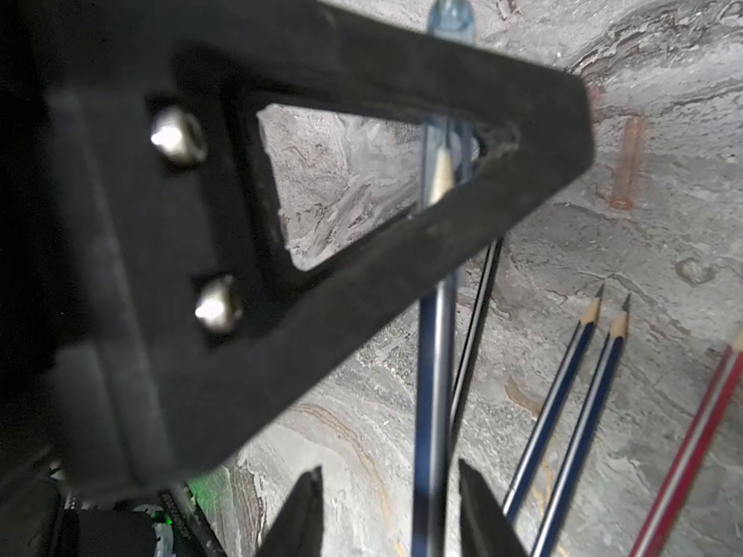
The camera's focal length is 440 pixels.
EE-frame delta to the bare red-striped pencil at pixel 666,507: Right 100 mm, then down 66 mm, then forward 44 mm
